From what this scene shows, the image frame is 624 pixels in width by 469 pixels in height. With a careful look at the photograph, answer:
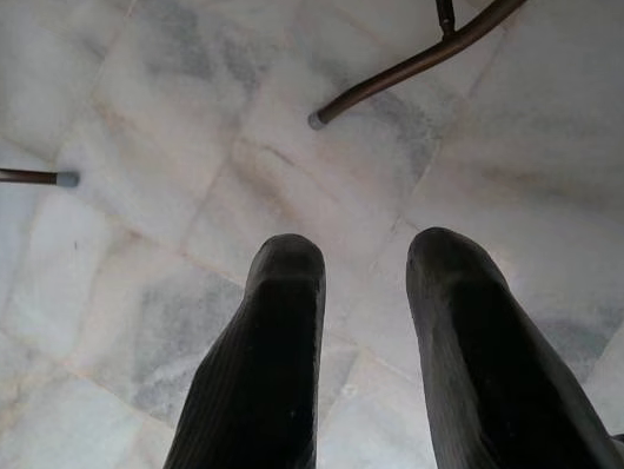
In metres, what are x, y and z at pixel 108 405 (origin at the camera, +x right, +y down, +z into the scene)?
(-0.310, 0.262, 0.743)

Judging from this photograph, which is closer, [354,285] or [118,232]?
[354,285]

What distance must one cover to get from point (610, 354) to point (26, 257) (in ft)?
2.853

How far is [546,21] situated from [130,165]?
0.634 metres

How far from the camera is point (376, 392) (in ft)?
2.136

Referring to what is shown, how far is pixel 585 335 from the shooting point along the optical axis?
597mm

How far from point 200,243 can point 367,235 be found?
9.73 inches

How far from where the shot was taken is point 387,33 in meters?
0.664

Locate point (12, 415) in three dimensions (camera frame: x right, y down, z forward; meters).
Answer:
(-0.477, 0.288, 0.781)

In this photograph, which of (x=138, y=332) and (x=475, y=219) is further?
(x=138, y=332)

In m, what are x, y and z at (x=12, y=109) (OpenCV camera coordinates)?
(-0.511, -0.214, 0.834)

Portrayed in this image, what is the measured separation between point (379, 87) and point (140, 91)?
393 mm

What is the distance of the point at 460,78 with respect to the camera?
642mm

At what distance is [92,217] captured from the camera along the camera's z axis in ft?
2.499

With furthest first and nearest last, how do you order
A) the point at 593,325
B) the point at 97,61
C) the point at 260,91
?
1. the point at 97,61
2. the point at 260,91
3. the point at 593,325

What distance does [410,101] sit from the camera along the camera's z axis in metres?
0.657

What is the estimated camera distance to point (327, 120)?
66.5 cm

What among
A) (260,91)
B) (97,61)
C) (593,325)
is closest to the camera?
(593,325)

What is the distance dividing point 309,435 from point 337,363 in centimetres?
62.4

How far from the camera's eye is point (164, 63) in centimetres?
74.9

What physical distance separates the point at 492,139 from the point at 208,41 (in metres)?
0.442

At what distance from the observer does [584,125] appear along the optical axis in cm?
60.7
